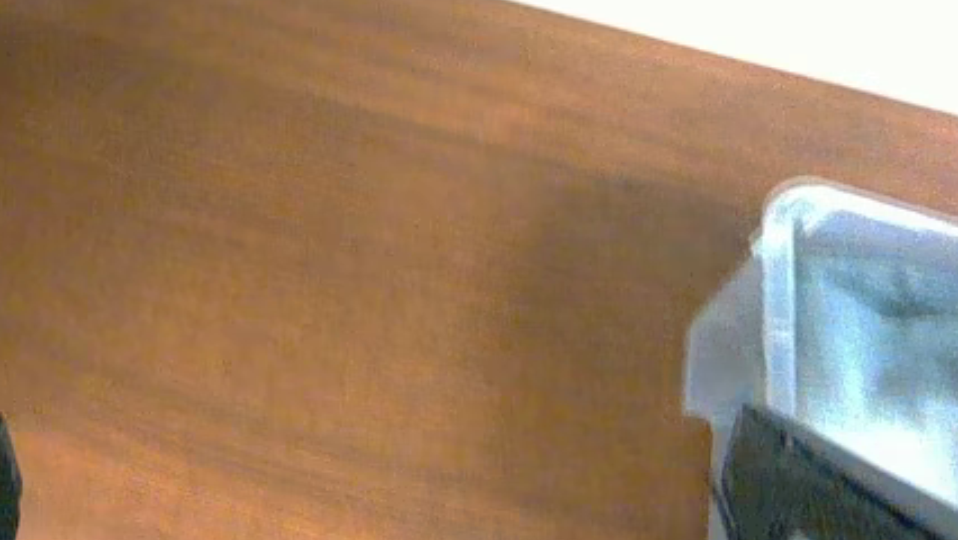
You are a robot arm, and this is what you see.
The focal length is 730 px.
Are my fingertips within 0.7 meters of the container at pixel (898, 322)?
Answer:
Yes.
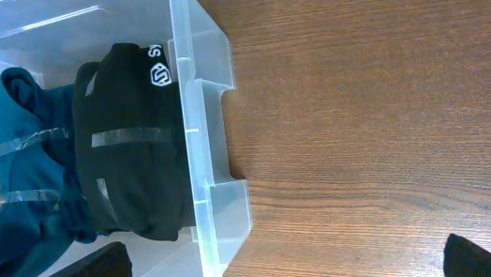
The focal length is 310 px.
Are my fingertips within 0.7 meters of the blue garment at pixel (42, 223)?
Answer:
Yes.
